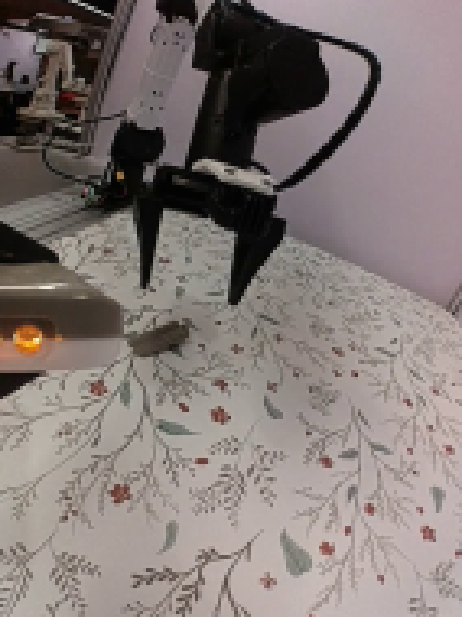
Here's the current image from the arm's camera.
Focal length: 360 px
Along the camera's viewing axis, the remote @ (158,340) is 31 centimeters out.
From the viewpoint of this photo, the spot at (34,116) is 113 centimeters away.
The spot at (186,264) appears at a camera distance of 48 centimeters.
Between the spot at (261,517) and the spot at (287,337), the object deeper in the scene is the spot at (287,337).
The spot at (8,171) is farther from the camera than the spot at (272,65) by 38 centimeters.
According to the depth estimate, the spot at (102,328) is 7 centimeters from the camera.
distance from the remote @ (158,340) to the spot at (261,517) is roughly 17 centimeters
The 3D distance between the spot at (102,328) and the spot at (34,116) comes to 151 centimeters.
